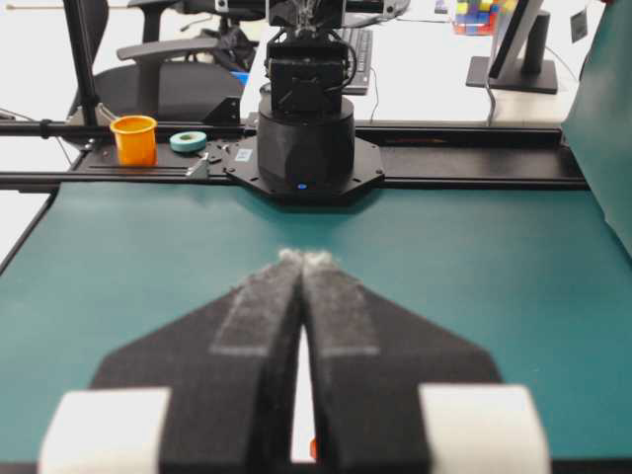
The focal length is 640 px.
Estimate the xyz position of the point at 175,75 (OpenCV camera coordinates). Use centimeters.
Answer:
(-38.2, -47.7, 179.1)

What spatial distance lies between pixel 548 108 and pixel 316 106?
0.555m

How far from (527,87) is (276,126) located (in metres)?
0.641

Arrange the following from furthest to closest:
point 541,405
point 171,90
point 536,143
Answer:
point 171,90 > point 536,143 > point 541,405

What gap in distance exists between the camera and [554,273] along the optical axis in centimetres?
67.8

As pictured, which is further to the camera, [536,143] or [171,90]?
[171,90]

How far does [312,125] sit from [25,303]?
0.367 m

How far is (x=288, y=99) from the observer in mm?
743

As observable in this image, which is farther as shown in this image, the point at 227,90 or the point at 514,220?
the point at 227,90

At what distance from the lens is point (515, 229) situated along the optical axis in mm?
756

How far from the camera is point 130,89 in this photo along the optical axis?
1637 millimetres

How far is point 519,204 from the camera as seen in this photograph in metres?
0.811

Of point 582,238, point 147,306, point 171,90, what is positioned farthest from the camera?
point 171,90

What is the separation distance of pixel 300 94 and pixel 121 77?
3.730ft

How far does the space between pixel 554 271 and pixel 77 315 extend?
48.8 cm

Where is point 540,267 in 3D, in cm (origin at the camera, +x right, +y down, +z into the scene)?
(24.5, 2.2, 68.7)

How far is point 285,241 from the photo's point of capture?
2.400 feet

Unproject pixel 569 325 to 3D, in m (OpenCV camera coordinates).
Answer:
(0.241, 0.074, 0.602)

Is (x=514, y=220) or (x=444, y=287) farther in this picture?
(x=514, y=220)

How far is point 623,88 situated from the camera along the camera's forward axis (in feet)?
2.301

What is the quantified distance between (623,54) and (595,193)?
0.550ft

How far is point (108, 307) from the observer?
2.045ft

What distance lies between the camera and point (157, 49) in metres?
1.359
